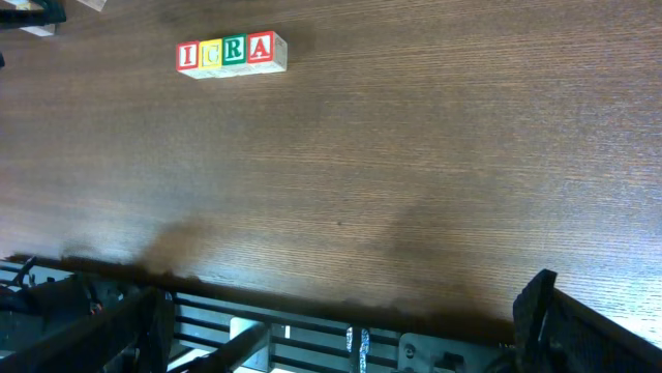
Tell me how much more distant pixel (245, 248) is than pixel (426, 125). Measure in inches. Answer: About 2.5 in
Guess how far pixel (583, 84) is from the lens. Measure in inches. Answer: About 10.5 in
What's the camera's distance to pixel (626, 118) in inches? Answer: About 10.2 in
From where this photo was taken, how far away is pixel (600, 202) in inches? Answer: About 10.4 in
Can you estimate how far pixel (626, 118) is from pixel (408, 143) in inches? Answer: About 6.6 in
